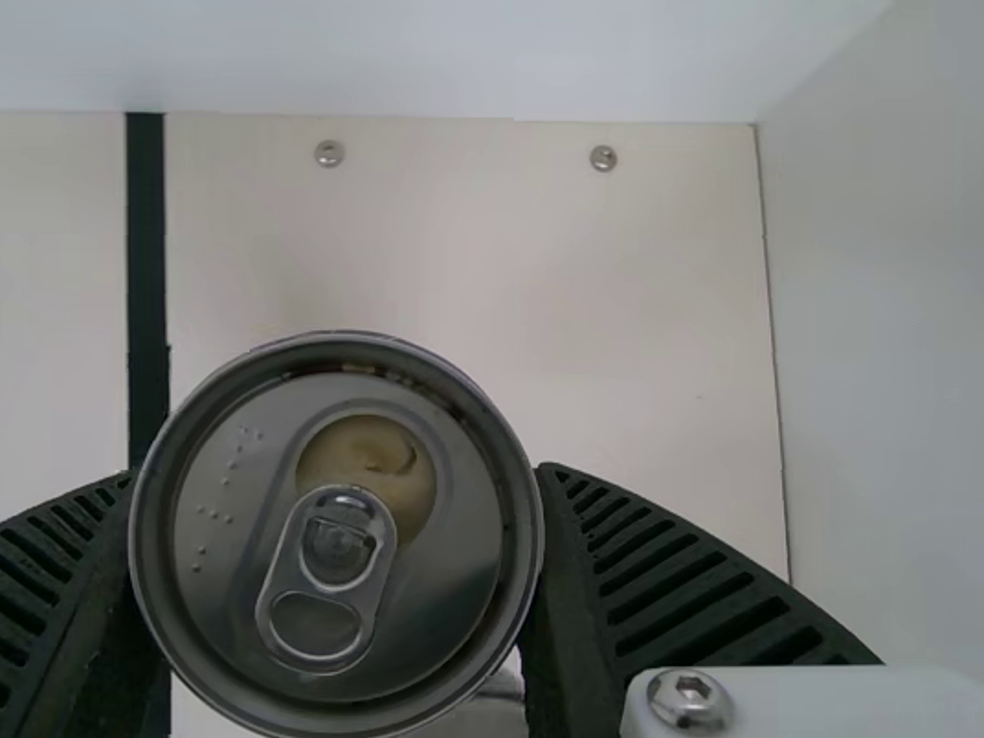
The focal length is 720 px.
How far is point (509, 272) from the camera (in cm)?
35.7
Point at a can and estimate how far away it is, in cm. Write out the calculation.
Location: (336, 533)
Edges: (151, 630), (521, 446)
Size in the image = sqrt((521 - 151)^2 + (630 - 446)^2) = 413 px
Actual size ≈ 5.3 cm
Depth = focal length * actual size / size in the image = 720 * 5.3 / 413 = 9.2 cm
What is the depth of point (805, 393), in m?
0.35
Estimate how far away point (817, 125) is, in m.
0.33
